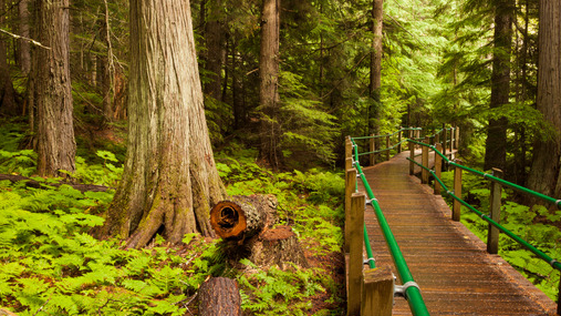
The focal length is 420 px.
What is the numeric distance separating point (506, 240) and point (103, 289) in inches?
318

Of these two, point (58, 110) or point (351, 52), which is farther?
point (351, 52)

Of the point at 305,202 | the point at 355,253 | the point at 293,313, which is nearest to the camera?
the point at 355,253

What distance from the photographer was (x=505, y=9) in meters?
13.6

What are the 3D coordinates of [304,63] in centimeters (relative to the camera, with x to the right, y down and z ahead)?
(100, -391, 1694)

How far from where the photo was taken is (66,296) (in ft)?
14.1

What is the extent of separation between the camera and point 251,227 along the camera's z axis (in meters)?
5.70

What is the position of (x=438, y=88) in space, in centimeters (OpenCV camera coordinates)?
(1043, -464, 2727)

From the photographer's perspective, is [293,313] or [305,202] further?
[305,202]

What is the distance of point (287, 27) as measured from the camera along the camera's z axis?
14875mm

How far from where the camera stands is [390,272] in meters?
1.98

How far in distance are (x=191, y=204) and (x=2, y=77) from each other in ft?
34.8

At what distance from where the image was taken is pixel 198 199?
21.4 ft

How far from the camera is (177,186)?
20.7 feet

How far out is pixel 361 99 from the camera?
52.5ft

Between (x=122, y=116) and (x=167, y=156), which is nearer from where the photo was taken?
(x=167, y=156)

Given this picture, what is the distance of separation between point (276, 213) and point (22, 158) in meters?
5.37

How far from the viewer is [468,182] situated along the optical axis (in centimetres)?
1395

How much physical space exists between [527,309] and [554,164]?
275 inches

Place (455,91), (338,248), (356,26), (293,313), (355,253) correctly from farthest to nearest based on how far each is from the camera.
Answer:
1. (356,26)
2. (455,91)
3. (338,248)
4. (293,313)
5. (355,253)

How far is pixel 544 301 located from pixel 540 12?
26.3 feet

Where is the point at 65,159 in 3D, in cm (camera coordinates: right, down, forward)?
(-463, 1, 891)

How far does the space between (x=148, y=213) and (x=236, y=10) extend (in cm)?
920
